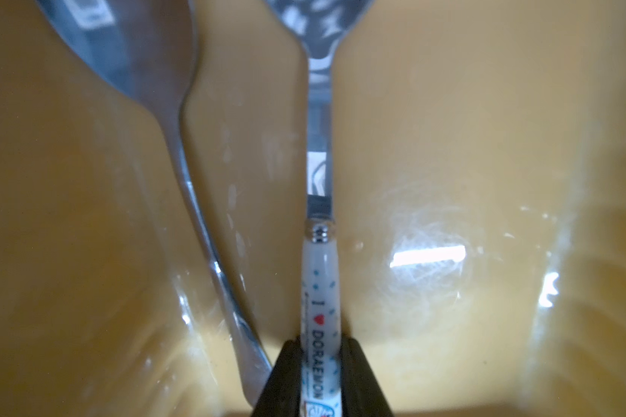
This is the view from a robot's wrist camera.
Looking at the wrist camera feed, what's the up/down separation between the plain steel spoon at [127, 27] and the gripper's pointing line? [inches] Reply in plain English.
Aligning the fingers with the plain steel spoon at [127, 27], as seen in the wrist camera, takes a vertical move of 3.8 in up.
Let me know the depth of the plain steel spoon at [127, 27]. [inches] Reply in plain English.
From the lens, the plain steel spoon at [127, 27] is about 2.3 in away.
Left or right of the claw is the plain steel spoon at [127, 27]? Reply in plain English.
Relative to my fingers, the plain steel spoon at [127, 27] is on my left.
